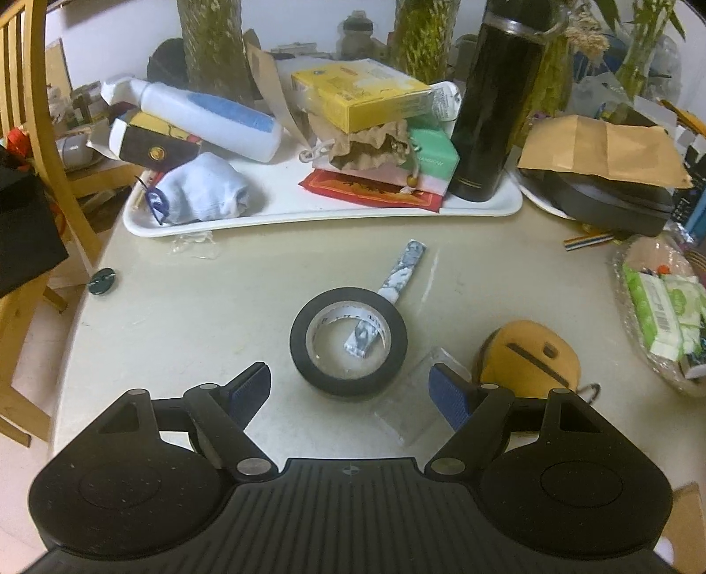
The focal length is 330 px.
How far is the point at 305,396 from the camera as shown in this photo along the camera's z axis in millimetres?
196

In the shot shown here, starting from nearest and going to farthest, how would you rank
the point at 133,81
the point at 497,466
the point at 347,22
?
1. the point at 497,466
2. the point at 133,81
3. the point at 347,22

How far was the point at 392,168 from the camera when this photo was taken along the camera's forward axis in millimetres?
282

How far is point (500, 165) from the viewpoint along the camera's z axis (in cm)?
29.7

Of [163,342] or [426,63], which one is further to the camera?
[426,63]

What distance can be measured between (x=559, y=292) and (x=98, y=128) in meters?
0.503

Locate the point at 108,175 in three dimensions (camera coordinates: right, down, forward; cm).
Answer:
(-49.0, -24.1, 49.8)

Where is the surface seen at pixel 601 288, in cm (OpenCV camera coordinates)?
(26.2, -0.7, 27.0)

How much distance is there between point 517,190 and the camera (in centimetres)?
32.4

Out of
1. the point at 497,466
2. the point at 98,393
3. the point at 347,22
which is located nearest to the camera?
the point at 497,466

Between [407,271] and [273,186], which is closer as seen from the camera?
[407,271]

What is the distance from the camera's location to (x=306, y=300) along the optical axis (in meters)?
0.239

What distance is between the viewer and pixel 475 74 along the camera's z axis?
0.231m

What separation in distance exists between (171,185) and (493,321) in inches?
11.35

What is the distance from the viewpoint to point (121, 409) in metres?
0.075

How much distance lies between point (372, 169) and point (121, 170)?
0.536 m

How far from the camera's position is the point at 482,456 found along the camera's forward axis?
0.062m

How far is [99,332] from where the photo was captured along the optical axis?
20.6 centimetres

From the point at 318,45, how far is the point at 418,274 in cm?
71.7

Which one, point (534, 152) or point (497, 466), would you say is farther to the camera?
point (534, 152)

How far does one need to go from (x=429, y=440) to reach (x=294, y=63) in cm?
39.5

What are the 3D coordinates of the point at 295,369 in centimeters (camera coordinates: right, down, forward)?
(-3.6, 4.8, 20.6)

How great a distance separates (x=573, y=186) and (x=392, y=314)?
0.823 feet
